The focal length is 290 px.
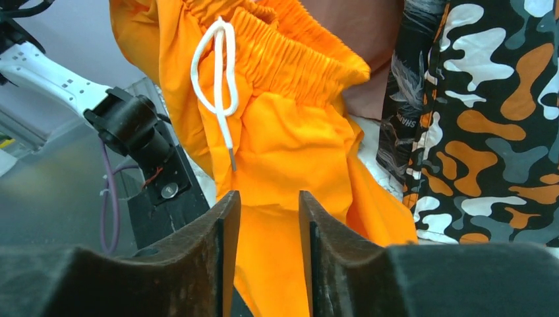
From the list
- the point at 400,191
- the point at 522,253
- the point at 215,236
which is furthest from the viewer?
the point at 400,191

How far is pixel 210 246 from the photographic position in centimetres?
8.7

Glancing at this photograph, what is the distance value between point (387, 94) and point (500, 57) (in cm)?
11.1

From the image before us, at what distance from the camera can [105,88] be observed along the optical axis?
426 mm

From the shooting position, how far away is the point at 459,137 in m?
0.276

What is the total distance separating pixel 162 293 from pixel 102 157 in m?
0.625

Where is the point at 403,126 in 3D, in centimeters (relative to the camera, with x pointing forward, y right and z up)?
(31.6, 13.5, 3.7)

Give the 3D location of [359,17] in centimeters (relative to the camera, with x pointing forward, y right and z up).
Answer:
(36.7, 10.1, 18.4)

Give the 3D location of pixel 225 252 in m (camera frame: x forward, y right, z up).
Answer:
(0.108, -0.021, -0.035)

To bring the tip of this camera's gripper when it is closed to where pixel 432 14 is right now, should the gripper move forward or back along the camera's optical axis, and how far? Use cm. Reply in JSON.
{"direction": "forward", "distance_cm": 8.3}

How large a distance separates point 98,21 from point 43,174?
34.1 centimetres

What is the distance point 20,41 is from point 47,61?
59 millimetres

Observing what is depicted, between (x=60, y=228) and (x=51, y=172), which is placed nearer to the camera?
(x=60, y=228)

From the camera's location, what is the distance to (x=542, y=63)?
0.208 m

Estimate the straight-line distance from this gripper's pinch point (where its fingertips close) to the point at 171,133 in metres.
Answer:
0.471

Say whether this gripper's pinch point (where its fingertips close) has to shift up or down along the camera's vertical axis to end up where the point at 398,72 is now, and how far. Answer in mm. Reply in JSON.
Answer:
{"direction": "up", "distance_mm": 105}

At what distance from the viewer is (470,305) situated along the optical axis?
0.030 meters

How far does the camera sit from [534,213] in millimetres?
284

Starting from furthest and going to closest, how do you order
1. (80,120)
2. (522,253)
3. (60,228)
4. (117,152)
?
(80,120), (60,228), (117,152), (522,253)

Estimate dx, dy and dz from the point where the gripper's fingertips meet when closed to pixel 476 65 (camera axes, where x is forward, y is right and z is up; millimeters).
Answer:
(75, 160, 94)

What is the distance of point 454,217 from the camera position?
13.05 inches

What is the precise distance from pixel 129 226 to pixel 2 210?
0.323m

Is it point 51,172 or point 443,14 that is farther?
point 51,172

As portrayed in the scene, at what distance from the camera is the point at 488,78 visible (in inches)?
8.86

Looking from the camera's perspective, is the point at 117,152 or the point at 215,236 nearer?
the point at 215,236

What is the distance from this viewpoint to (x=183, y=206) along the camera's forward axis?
0.457 metres

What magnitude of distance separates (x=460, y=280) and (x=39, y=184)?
754 millimetres
